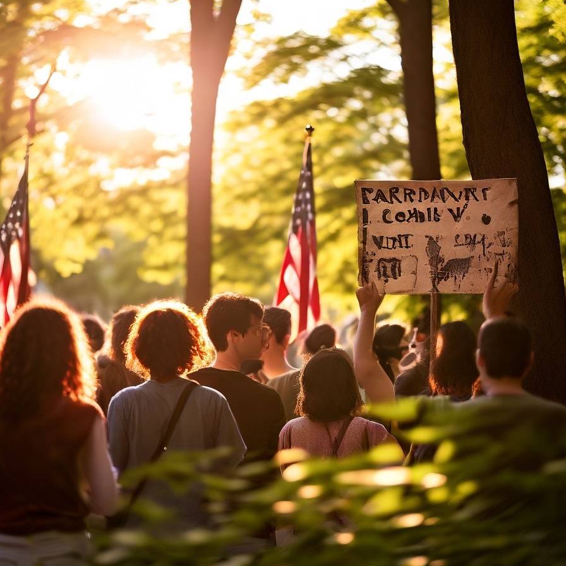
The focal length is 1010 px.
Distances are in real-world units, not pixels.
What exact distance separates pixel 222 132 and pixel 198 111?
828 cm

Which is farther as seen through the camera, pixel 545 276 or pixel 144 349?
pixel 545 276

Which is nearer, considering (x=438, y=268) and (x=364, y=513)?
(x=364, y=513)

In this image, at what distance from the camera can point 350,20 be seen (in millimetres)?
17872

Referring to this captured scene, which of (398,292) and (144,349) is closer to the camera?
(144,349)

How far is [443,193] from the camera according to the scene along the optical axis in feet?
20.8

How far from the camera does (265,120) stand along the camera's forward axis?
19.7 m

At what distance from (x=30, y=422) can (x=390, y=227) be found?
3197mm

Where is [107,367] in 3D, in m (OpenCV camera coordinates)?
(-1.18, 0.57, 6.80)

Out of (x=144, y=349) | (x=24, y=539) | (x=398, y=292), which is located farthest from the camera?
(x=398, y=292)

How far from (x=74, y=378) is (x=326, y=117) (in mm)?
15927

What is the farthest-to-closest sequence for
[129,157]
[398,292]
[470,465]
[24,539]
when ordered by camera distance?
1. [129,157]
2. [398,292]
3. [24,539]
4. [470,465]

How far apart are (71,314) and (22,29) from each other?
44.3 ft

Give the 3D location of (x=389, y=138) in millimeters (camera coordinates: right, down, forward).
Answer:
(2112, -2877, 20079)

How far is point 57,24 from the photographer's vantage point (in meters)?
17.1

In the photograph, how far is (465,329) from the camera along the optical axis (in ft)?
17.9

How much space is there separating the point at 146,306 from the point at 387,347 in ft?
11.1

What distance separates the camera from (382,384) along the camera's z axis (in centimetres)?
550

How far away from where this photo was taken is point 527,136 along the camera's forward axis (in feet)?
22.5

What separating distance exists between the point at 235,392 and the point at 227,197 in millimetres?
15902

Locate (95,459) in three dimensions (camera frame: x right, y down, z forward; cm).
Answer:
(-70, 66, 377)

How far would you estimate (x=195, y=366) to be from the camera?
502 cm

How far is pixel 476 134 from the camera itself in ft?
22.6
